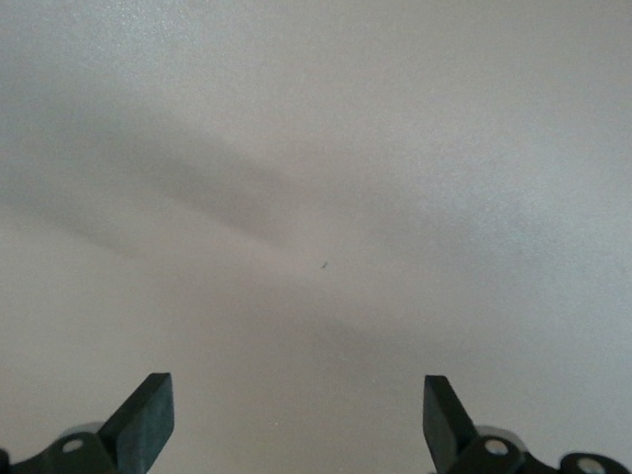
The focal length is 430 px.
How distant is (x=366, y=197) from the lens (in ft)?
0.822

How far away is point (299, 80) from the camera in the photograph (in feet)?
0.753

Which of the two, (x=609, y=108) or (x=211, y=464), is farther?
(x=211, y=464)

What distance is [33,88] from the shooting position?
0.226 meters

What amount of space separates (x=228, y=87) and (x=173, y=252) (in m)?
0.101

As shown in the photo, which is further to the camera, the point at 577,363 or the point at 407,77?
the point at 577,363

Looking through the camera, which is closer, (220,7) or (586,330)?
(220,7)

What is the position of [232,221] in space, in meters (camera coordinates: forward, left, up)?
(0.252, 0.049, 0.009)

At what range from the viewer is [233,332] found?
10.80 inches

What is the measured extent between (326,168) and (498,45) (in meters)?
0.114

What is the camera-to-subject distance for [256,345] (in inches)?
10.94

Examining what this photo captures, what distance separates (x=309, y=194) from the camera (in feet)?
0.815

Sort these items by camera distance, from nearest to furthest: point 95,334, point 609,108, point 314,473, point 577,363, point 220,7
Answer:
point 220,7 < point 609,108 < point 95,334 < point 577,363 < point 314,473

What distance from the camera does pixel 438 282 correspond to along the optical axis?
26.9cm

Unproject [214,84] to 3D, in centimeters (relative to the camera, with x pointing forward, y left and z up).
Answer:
(22.8, 5.4, 8.2)

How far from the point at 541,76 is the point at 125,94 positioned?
0.747 ft

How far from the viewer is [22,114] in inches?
9.02

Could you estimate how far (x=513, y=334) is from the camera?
11.16 inches

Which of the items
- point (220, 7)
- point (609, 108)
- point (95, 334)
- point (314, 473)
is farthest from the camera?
point (314, 473)

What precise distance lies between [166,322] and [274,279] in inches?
2.92

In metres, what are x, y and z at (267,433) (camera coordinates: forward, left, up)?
(0.300, 0.034, -0.139)

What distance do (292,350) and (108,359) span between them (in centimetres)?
11.9

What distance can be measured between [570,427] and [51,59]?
41.1 centimetres
